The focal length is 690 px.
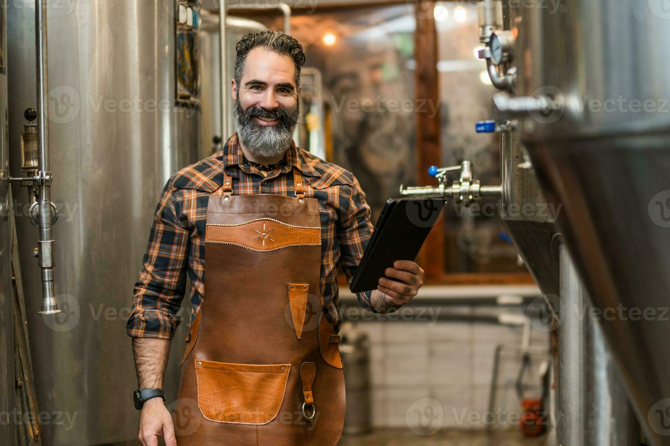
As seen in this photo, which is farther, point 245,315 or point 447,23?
point 447,23

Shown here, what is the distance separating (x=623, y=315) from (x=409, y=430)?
10.3ft

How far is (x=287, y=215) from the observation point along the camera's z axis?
5.11ft

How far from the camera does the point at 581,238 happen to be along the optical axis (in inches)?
34.6

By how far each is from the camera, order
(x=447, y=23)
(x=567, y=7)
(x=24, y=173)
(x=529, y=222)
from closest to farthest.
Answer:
(x=567, y=7), (x=529, y=222), (x=24, y=173), (x=447, y=23)

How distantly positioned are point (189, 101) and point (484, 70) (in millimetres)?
2261

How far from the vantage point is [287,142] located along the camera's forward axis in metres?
1.60

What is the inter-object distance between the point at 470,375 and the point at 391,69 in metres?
1.82

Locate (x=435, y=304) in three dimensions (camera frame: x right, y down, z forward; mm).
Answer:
(565, 461, 3883)

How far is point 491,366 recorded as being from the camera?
389 cm

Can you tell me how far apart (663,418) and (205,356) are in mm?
965

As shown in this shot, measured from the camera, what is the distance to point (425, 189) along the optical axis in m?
1.79

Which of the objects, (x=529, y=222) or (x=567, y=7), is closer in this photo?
(x=567, y=7)

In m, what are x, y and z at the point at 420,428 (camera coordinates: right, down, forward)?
(0.48, 1.15, 3.86)

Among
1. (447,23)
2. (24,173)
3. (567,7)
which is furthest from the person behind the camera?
(447,23)

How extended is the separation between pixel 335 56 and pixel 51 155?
8.13 feet

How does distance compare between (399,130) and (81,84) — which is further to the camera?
(399,130)

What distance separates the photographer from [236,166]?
1629 millimetres

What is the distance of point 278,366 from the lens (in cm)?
152

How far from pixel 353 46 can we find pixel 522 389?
2.19m

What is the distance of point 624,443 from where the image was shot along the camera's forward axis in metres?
1.12

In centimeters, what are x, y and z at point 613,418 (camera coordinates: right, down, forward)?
(46, 32, 113)

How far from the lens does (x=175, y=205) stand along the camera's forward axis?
5.20ft
